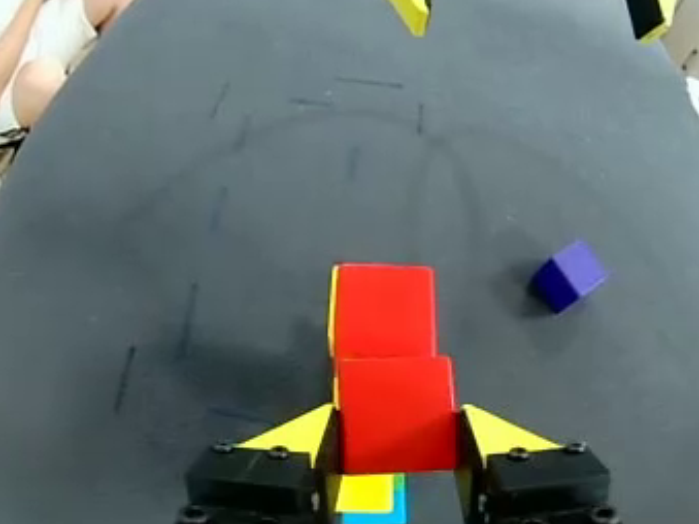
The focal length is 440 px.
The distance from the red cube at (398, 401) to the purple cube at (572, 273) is 182 mm.
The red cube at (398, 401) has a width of 29 mm.
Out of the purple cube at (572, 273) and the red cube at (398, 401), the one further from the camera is the purple cube.
